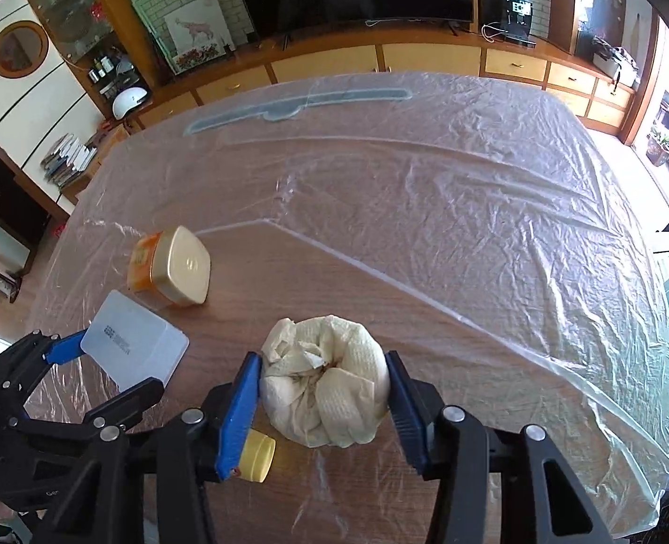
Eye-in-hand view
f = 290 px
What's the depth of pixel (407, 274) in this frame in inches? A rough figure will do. 6 inches
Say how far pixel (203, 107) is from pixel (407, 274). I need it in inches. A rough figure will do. 14 inches
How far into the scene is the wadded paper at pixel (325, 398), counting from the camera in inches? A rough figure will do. 4 inches
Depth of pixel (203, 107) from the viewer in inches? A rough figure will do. 13 inches
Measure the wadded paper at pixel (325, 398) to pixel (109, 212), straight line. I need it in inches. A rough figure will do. 13 inches
